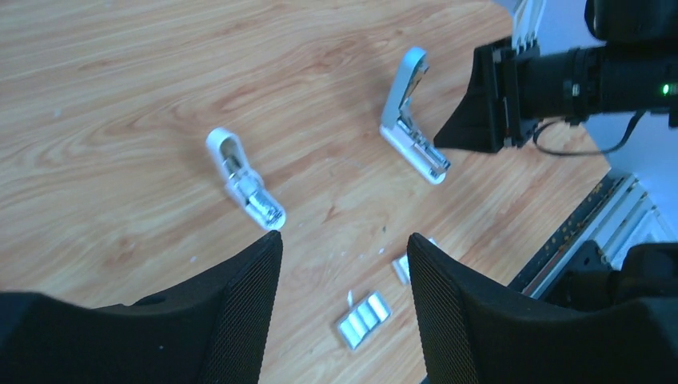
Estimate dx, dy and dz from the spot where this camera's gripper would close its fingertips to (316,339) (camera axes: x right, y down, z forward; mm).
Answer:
(-28, 122, 187)

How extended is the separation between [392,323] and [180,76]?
0.342 metres

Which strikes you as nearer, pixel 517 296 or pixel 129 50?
pixel 517 296

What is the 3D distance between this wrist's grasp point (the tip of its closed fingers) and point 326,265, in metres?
0.219

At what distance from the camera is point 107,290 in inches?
11.07

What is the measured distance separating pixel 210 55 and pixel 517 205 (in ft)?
1.457

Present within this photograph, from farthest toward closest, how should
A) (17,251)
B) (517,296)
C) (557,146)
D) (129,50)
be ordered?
(557,146) → (129,50) → (17,251) → (517,296)

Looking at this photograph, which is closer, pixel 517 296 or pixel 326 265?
pixel 517 296

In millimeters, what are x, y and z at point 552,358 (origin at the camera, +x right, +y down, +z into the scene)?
(30, 24, 50)

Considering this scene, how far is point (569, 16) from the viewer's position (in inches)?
23.17

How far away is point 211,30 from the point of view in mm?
379

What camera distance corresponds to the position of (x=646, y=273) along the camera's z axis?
0.375 meters

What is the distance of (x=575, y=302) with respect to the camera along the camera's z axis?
1.499 feet

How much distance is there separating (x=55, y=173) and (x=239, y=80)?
190 mm

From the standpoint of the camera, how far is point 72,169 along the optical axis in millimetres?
294

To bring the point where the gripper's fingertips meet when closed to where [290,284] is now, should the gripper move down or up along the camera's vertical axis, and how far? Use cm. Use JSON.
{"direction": "down", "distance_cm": 6.9}

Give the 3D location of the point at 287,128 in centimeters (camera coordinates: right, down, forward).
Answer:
(-6.4, -7.5, 38.4)

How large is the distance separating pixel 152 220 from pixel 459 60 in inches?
18.61

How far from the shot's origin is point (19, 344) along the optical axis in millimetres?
34

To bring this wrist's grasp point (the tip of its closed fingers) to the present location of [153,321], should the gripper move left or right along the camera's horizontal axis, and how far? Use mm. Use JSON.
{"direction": "left", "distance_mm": 28}

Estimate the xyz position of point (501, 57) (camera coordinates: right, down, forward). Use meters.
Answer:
(0.133, -0.118, 0.292)

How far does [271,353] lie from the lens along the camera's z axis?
31.7 cm

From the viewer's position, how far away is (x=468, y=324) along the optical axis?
7.5cm

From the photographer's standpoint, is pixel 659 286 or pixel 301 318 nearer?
pixel 301 318

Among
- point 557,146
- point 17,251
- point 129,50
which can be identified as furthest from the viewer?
point 557,146

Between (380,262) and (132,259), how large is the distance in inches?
9.47

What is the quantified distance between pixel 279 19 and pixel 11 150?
29.7 centimetres
